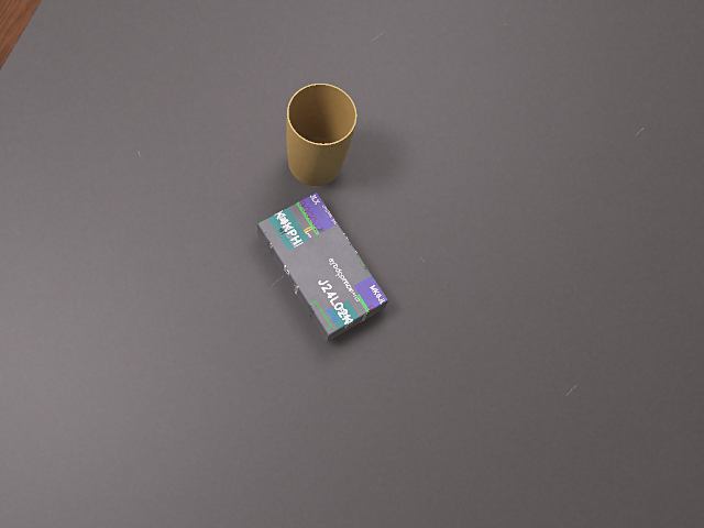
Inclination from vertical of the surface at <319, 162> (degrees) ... 2°
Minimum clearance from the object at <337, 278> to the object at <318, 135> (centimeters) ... 1.5 cm
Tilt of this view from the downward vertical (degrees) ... 21°
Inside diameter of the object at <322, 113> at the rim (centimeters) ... 5.5 cm
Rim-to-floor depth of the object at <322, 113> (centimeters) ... 8.4 cm
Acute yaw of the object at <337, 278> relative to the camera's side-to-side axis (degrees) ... 57°
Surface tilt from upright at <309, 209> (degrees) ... 90°
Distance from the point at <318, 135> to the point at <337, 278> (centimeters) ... 14.6 cm
